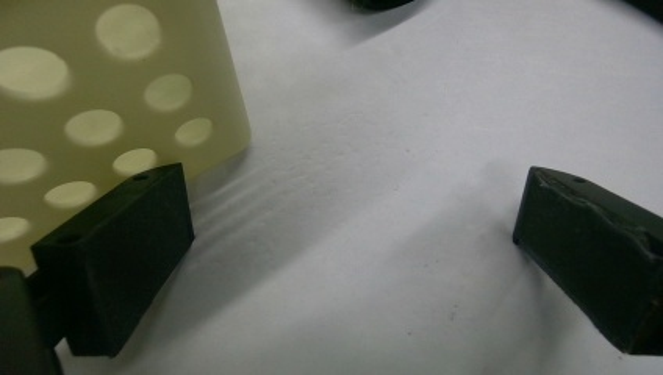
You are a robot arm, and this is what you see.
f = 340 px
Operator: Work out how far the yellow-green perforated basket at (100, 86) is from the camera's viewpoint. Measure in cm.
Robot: It's about 5.9cm away.
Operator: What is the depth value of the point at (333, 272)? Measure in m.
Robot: Roughly 0.093m from the viewpoint.
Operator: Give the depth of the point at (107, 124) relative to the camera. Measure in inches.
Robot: Around 2.6in.
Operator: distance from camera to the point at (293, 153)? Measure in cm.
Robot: It's about 10.7cm away.
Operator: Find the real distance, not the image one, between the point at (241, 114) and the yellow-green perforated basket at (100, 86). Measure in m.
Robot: That's roughly 0.037m.
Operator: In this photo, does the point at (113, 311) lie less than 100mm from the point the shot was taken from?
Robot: yes
